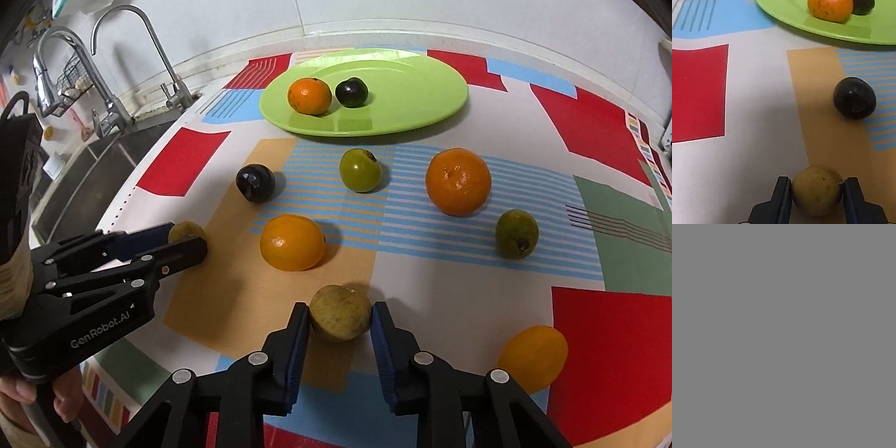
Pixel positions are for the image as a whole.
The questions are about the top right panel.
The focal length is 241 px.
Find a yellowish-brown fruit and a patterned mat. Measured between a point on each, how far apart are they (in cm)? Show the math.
Yellowish-brown fruit: at (817, 189), depth ~ 10.8 cm
Patterned mat: at (675, 92), depth ~ 15.7 cm
Gap across the image ~ 11.9 cm
Depth gap = 15.7 - 10.8 = 4.9 cm
Straight-line distance = sqrt(gap across the image**2 + depth gap**2) = sqrt(11.9**2 + 4.9**2) = 12.9 cm
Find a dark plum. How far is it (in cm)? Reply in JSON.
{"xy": [862, 0], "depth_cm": 21.1}
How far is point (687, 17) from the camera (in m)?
0.211
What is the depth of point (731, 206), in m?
0.121
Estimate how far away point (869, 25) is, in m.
0.217
